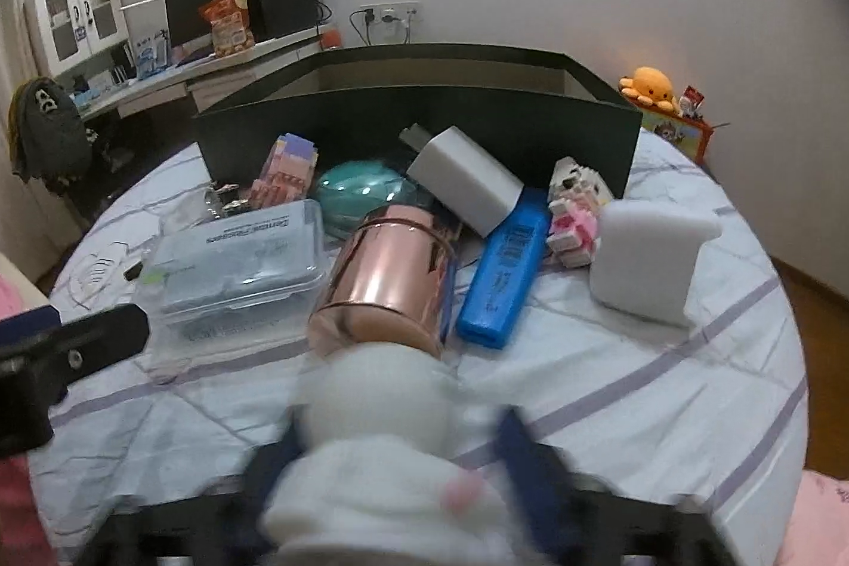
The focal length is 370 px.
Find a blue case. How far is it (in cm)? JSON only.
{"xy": [506, 277], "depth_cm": 14.4}
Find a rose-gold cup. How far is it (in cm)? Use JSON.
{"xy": [387, 289], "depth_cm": 11.3}
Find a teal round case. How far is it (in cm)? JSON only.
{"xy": [357, 193], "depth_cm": 17.4}
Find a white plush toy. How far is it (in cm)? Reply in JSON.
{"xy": [387, 486], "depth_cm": 6.7}
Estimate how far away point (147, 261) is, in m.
0.140
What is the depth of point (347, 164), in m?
0.186
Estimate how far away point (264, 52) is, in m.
0.855
